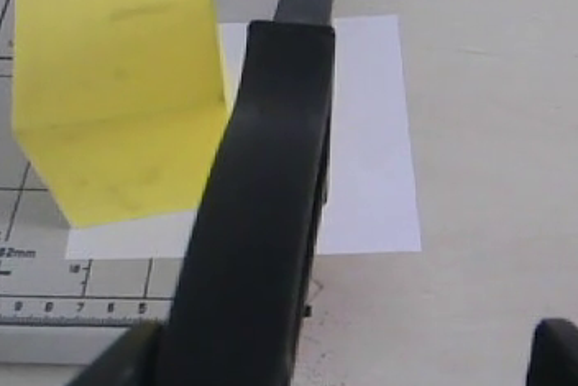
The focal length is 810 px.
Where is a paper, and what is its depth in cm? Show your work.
Position in the image: (119, 87)
Edge pixels: (11, 109), (224, 78)
Span in the image = √((224 - 11)² + (109 - 78)²) = 215 px
Actual span ≈ 6.1 cm
Distance from the camera = focal length · actual span / span in the image = 810 · 6.1 / 215 = 23.0 cm
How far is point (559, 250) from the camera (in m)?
0.315
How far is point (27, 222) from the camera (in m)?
0.281
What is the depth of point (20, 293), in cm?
26.7
